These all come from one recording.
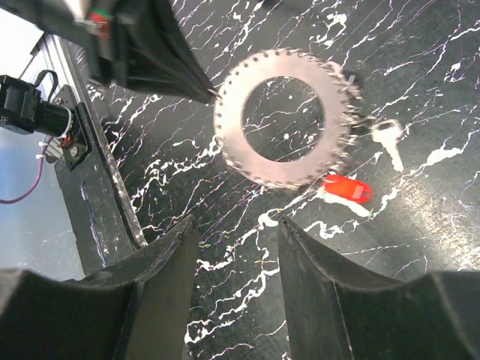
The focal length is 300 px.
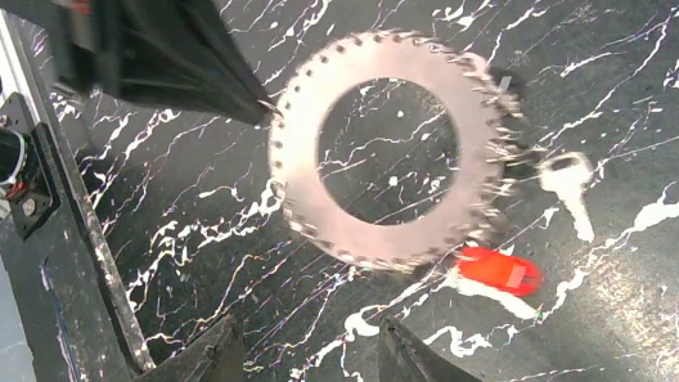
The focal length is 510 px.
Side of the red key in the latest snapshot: right.
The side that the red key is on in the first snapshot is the right.
